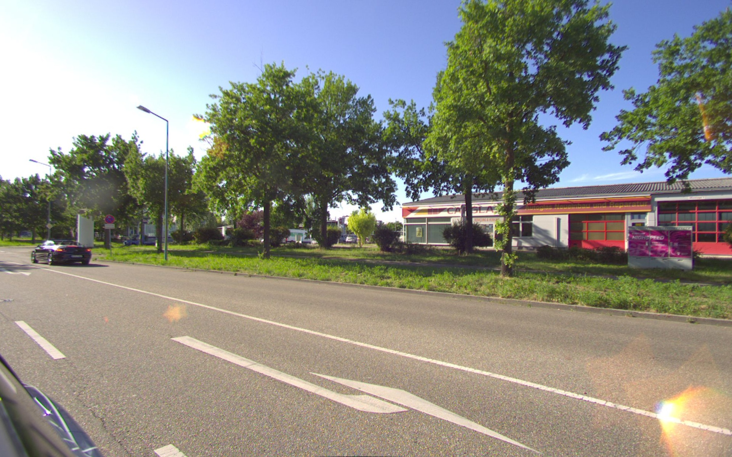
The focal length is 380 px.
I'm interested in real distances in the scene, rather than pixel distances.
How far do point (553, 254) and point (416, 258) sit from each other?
7039mm

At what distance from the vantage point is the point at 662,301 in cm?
825

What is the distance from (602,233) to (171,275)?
27654 mm

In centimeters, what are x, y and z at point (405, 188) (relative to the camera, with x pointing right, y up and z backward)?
(282, 234, -2373)

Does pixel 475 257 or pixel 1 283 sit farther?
pixel 475 257

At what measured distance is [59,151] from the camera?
113 feet

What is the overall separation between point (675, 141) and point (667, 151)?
42 centimetres

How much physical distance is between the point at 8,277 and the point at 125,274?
3911 mm

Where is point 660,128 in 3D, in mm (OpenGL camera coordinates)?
(11740, 3754, -14877)

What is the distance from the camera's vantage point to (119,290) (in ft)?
36.2

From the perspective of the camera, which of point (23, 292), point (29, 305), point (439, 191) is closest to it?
point (29, 305)

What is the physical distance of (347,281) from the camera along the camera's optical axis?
13.1m

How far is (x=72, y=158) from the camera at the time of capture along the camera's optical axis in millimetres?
30457

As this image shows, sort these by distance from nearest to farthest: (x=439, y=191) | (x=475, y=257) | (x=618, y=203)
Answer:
1. (x=475, y=257)
2. (x=439, y=191)
3. (x=618, y=203)

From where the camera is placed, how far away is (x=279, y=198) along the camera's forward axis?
58.1 feet

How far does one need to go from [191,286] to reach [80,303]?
3.79 m

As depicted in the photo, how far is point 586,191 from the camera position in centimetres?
2977

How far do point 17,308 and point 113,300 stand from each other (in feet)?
5.69

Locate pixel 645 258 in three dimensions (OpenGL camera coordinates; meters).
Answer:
(11.32, -1.18, -15.10)

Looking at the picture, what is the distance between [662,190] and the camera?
81.2ft

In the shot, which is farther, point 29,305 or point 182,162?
point 182,162

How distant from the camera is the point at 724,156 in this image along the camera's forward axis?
48.8 feet

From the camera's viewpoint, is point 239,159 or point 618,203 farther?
point 618,203
